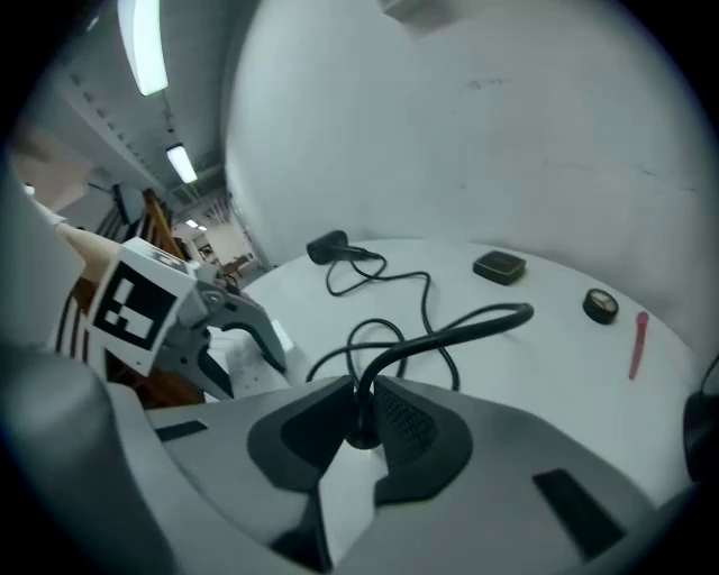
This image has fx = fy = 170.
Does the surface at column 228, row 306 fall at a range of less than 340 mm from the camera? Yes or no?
yes
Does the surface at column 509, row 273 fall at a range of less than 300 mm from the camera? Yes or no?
yes
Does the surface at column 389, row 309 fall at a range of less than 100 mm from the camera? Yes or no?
no
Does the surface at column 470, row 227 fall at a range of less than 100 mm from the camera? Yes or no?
no
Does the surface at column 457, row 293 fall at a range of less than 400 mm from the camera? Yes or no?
yes
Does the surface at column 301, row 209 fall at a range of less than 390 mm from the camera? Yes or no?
no
